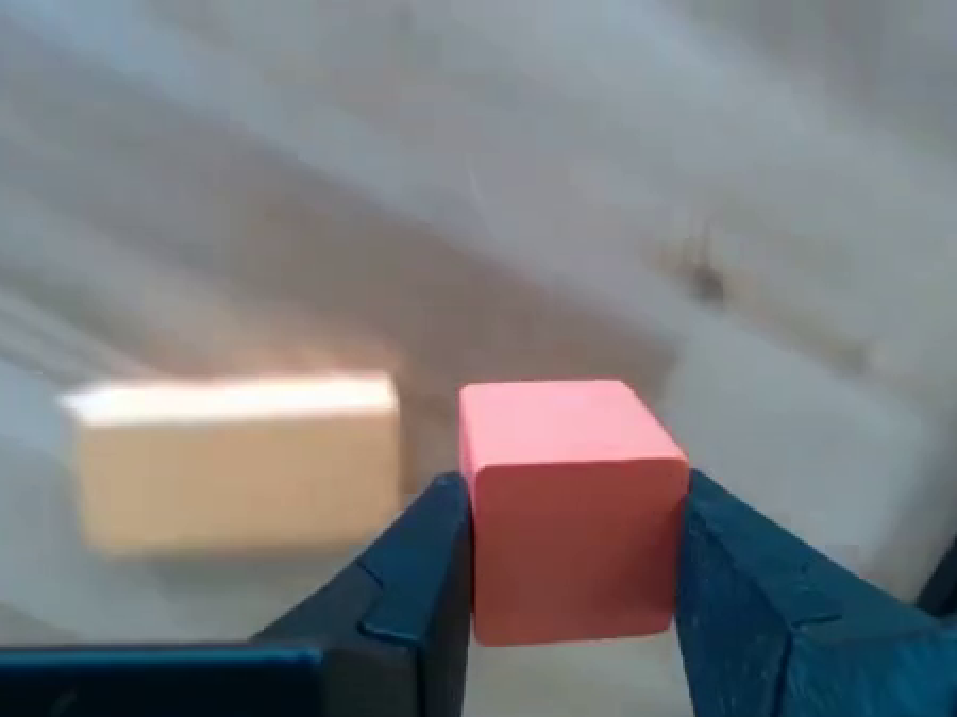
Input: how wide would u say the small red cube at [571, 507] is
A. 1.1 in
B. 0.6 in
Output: A
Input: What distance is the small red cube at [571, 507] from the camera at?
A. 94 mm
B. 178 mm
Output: A
